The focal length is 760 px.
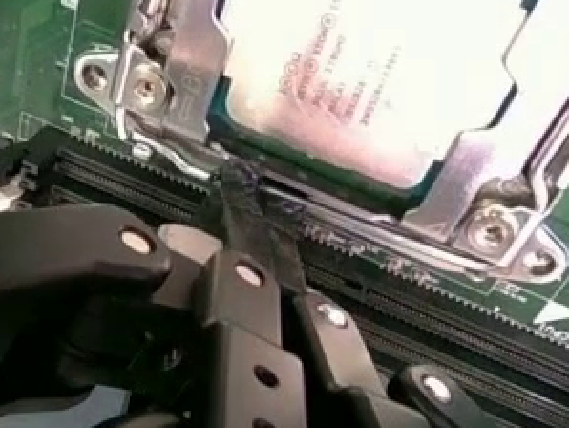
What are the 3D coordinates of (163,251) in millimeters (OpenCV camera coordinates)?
(-18, 6, 112)

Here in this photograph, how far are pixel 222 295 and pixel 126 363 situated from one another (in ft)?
0.057

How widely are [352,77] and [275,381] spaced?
2.39 inches

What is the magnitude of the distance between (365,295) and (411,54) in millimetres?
54

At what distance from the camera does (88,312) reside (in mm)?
102

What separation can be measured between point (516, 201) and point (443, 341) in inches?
1.50

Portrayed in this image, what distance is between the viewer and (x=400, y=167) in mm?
140

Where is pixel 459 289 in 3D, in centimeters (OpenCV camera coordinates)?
(3.5, 1.6, 15.9)

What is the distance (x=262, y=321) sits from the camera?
0.346 feet

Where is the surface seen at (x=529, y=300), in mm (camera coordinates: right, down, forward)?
(48, 18, 157)

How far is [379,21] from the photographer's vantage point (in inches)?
5.00

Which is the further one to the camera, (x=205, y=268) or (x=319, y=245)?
(x=319, y=245)

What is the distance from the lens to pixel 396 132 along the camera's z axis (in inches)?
5.37

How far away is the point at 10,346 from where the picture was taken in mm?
97

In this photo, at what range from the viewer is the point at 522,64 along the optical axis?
0.417 ft

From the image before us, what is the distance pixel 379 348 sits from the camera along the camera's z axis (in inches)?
6.55

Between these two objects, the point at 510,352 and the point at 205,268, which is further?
the point at 510,352

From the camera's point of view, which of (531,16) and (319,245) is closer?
(531,16)

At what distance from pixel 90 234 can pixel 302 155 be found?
5.3cm

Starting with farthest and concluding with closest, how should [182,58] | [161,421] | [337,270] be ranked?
[337,270], [182,58], [161,421]

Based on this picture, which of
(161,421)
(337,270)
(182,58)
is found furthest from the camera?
(337,270)

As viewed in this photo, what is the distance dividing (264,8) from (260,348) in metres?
0.062

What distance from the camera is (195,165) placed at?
0.154 m
